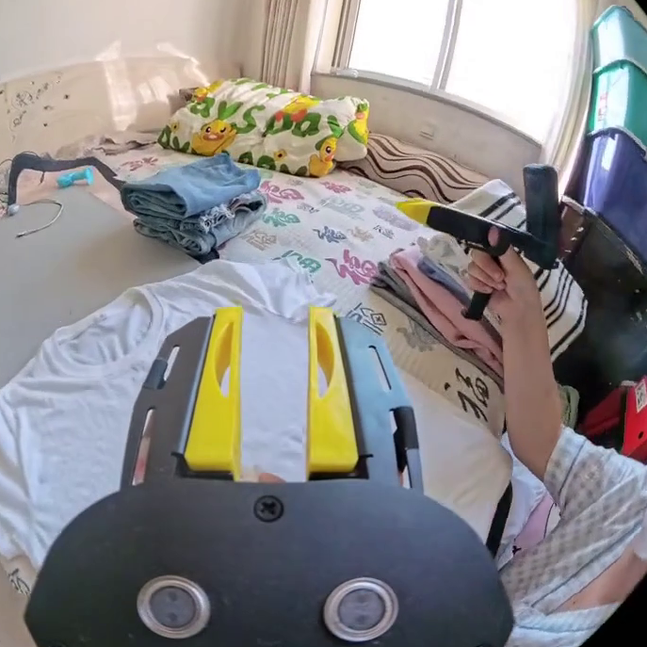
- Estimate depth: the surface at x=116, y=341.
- Depth: 330 mm.
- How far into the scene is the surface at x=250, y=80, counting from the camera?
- It's 1085 mm away.
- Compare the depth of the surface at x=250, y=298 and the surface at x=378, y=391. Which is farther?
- The surface at x=250, y=298 is the more distant one.
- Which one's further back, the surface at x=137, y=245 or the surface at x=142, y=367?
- The surface at x=137, y=245 is more distant.
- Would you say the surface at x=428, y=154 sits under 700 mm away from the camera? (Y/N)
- N
